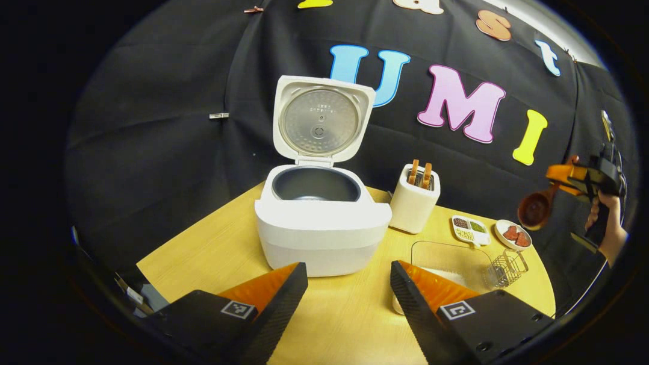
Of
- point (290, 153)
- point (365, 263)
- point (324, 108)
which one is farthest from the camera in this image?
point (290, 153)

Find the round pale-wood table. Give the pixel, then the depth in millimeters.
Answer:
(345,324), 256 millimeters

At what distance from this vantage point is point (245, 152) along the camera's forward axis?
91.5cm

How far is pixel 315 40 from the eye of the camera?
62.9 cm

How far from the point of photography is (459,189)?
2.233 ft

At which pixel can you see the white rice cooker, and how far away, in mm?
(321, 221), 270 mm

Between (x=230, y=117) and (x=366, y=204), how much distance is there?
0.85 m

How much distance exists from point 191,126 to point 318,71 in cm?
62.3

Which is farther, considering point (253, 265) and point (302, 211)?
point (253, 265)

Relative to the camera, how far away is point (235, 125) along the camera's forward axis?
854 mm

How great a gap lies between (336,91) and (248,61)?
657 millimetres

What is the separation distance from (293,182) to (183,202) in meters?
0.67

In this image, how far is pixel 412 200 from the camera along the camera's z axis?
466 mm

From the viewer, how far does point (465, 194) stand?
677 mm

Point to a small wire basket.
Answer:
(508, 267)

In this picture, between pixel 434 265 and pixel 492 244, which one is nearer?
pixel 434 265

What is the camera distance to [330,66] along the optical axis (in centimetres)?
66.8

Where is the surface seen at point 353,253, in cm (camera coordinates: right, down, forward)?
(4.5, 13.4, 29.6)

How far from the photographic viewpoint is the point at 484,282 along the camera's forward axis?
0.31 m

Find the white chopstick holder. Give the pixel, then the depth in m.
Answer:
[415, 200], 0.463 m

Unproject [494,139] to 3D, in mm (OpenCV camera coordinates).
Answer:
(685, -199, 536)

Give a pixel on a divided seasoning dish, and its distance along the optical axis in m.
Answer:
(471, 229), 0.512 m
